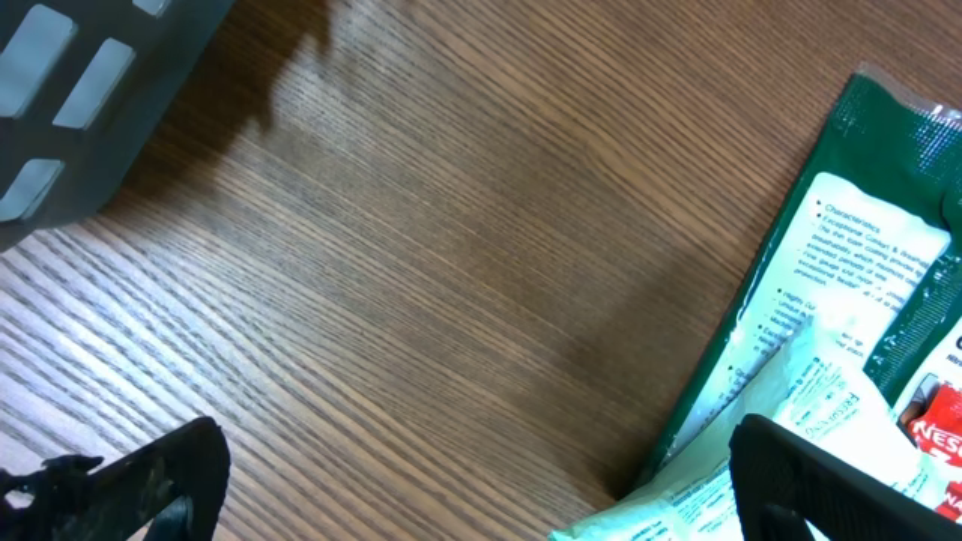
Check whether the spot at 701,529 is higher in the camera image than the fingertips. no
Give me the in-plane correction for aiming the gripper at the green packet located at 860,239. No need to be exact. right 138 millimetres, up 6 millimetres
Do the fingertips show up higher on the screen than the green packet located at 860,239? no
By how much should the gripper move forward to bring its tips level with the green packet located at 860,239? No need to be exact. 92 millimetres
